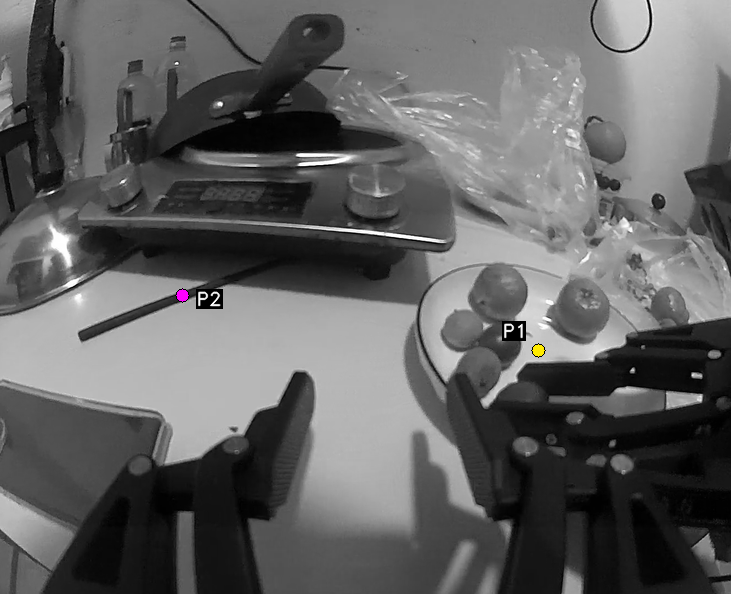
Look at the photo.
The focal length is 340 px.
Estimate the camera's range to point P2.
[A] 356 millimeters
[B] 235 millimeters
B

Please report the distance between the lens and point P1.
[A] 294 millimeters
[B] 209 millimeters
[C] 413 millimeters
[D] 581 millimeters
B

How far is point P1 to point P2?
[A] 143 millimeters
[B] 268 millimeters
B

